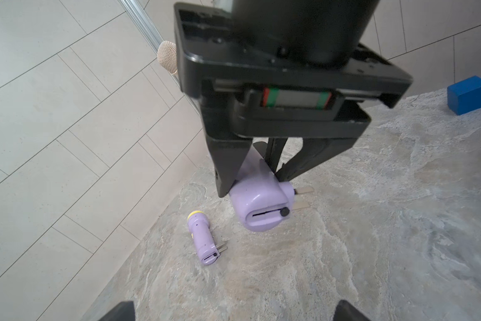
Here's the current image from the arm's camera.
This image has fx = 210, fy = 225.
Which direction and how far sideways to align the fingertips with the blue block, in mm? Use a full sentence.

The TCP must translate sideways to align with the blue block, by 300 millimeters to the right.

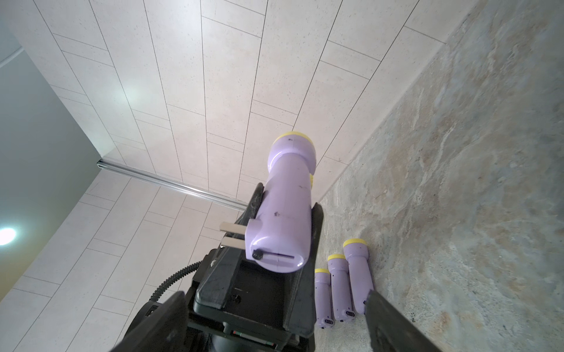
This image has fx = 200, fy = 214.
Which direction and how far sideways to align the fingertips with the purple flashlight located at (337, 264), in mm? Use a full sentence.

The TCP must translate sideways to align with the purple flashlight located at (337, 264), by 144 millimeters to the right.

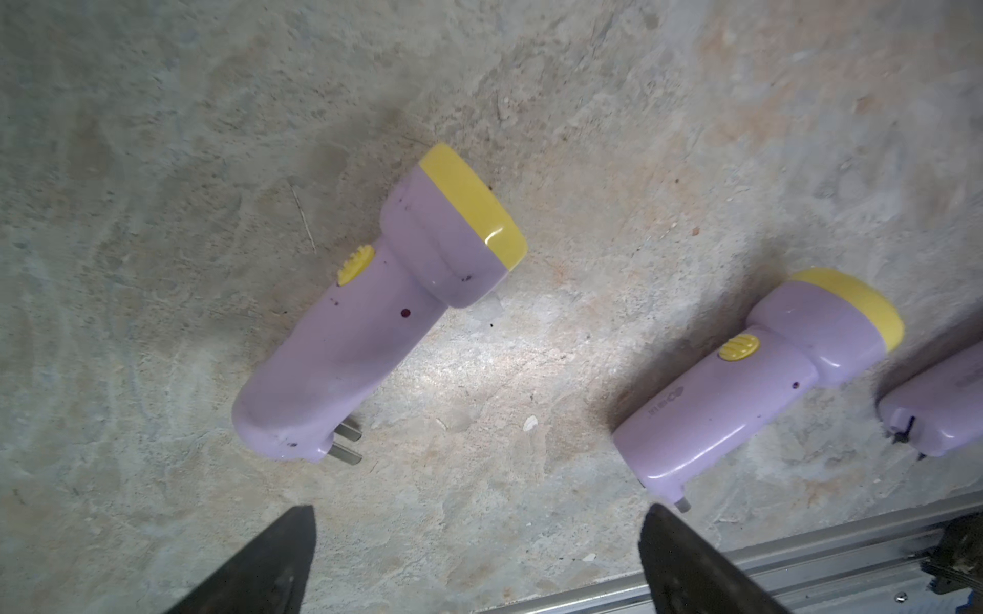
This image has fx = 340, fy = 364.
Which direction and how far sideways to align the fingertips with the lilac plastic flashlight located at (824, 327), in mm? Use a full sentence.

The TCP must translate sideways to align with the lilac plastic flashlight located at (824, 327), by 147 millimeters to the right.

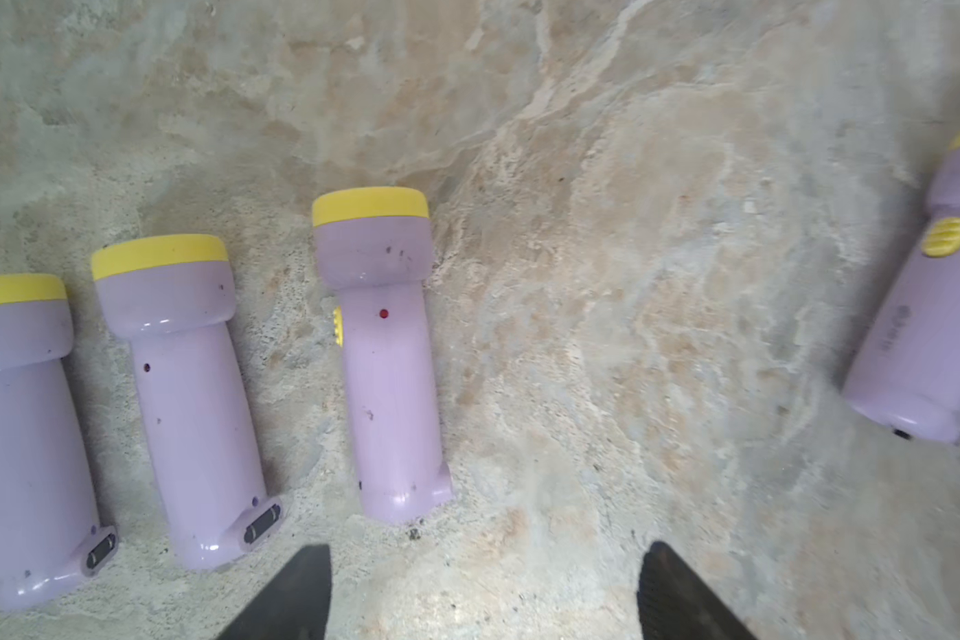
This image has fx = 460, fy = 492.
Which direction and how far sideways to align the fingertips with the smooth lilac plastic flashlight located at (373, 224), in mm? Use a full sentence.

The TCP must translate sideways to align with the smooth lilac plastic flashlight located at (373, 224), by 40 millimeters to the left.

